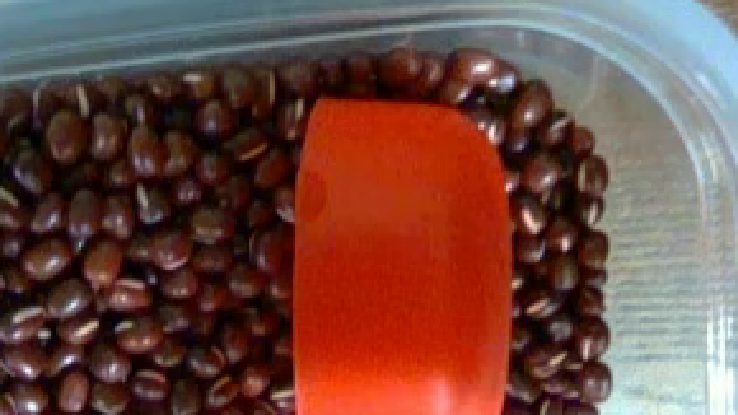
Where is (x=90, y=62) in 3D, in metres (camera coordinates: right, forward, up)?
(-0.038, 0.109, 0.020)

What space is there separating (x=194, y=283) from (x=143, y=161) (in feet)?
0.07

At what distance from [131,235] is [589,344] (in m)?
0.08

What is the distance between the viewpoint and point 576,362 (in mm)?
147

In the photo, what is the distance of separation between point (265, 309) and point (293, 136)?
27 mm

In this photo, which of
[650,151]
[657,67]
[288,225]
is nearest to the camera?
[657,67]

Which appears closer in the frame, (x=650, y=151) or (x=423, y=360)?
(x=423, y=360)

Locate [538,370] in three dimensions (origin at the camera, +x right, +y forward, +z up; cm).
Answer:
(2.8, 14.4, -2.8)

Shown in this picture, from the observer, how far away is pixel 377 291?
0.345 ft

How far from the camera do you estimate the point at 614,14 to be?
4.00 inches

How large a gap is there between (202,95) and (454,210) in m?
0.04

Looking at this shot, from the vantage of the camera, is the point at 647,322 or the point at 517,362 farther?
the point at 647,322

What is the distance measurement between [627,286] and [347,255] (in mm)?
99

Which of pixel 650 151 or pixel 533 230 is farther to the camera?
pixel 650 151

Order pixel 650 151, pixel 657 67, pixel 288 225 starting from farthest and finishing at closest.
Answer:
pixel 650 151 > pixel 288 225 > pixel 657 67

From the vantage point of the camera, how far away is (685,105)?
4.20 inches

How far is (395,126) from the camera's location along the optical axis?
0.379 ft

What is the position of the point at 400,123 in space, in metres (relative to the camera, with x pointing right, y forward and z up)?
(0.004, 0.116, 0.012)

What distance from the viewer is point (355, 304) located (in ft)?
0.34

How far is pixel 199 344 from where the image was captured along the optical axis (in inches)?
5.02

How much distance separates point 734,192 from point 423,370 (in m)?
0.04

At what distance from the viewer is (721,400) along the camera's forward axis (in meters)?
0.19

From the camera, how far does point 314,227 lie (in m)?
0.11
